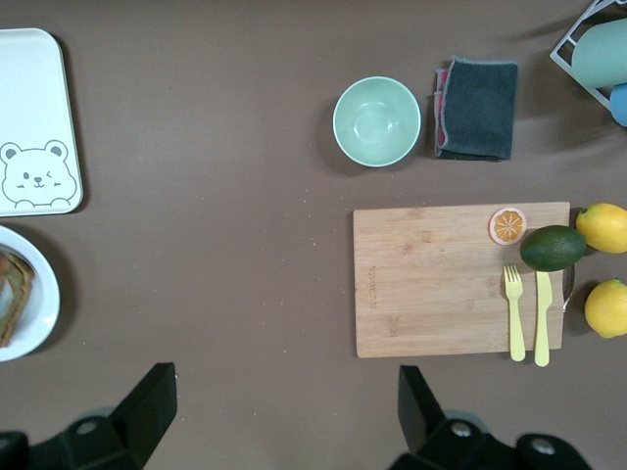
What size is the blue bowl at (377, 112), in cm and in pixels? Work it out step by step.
Physical size ≈ 12.0 cm
Opposite edges: (377, 76), (377, 166)
Size in pixels = 166 - 76 = 90 px
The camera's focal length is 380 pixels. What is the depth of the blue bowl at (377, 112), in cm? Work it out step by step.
Depth = focal length * physical size / size in pixels = 380 * 12.0 / 90 = 50.7 cm
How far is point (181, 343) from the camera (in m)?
0.622
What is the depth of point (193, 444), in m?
0.650
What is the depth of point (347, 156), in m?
0.575
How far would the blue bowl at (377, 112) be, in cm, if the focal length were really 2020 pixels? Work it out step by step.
Depth = focal length * physical size / size in pixels = 2020 * 12.0 / 90 = 269.3 cm
